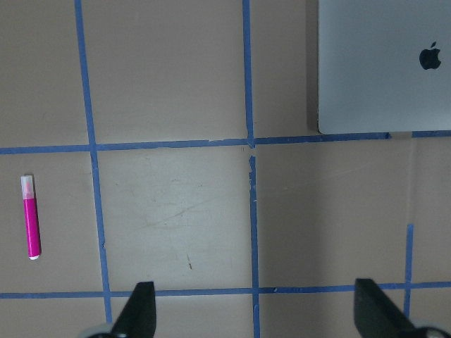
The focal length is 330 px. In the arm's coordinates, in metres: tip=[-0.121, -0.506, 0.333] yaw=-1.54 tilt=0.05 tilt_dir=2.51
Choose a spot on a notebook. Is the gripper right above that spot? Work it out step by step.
Notebook: pixel (380, 63)
Going straight down, the gripper lands at: (242, 177)
Offset right in the picture ~ 0.194 m
Offset up in the picture ~ 0.161 m
Picture right, in the arm's axes = (cos(yaw), sin(yaw)) = (cos(-1.54), sin(-1.54)) = (0.031, -1.000)
Picture up, in the arm's axes = (-sin(yaw), cos(yaw)) = (1.000, 0.031)
Move = offset right * picture right + offset up * picture up = 0.194 * (0.031, -1.000) + 0.161 * (1.000, 0.031) = (0.167, -0.189) m
Target = tip + move = (-0.121, -0.506) + (0.167, -0.189) = (0.046, -0.695) m
Distance to move = sqrt(0.167**2 + (-0.189)**2) = 0.252 m
Lined up (within 0.02 m)? 0.252 >= 0.02, so no
